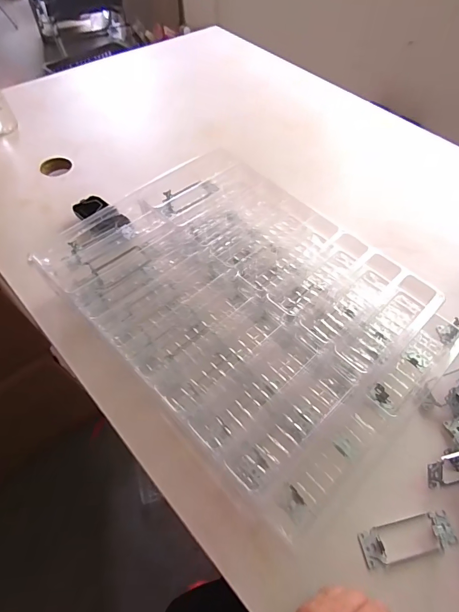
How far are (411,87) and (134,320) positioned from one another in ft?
5.262

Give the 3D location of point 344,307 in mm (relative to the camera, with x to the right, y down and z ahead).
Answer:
(151, 4, 438)

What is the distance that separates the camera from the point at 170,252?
499 mm

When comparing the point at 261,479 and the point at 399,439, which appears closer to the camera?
the point at 261,479

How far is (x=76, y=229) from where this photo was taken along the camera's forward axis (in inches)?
20.59

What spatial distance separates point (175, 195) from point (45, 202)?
0.947 feet

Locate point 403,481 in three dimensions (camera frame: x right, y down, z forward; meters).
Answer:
(0.200, 0.202, 0.367)

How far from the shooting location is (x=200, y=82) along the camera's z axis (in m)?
0.963

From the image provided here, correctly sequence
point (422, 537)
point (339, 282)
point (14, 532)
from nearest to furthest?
point (422, 537), point (339, 282), point (14, 532)

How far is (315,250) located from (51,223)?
461 millimetres

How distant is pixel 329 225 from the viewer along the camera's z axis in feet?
1.719

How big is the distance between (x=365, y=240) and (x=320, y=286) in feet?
0.881

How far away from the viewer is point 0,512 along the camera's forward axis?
1.111 m

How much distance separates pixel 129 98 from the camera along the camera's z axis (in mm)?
937

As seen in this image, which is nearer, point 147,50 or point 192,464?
point 192,464

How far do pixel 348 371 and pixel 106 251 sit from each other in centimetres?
35.7

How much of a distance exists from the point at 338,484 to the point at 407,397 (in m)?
0.137

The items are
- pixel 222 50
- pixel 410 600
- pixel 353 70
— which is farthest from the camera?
pixel 353 70

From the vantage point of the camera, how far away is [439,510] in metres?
0.352

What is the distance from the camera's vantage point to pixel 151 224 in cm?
53.3

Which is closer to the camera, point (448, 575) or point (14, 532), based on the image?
point (448, 575)

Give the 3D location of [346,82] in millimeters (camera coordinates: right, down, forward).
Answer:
(535, -991, 1598)

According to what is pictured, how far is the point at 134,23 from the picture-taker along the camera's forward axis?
82.33 inches
